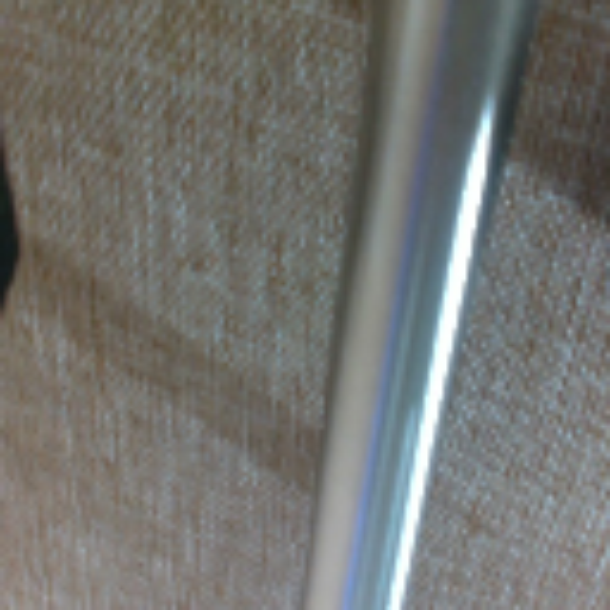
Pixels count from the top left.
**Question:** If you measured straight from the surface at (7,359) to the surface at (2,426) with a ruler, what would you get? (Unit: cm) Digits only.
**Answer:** 1.1

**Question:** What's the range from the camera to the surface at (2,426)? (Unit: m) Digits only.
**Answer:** 0.099

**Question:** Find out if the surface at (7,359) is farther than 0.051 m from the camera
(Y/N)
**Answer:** Y

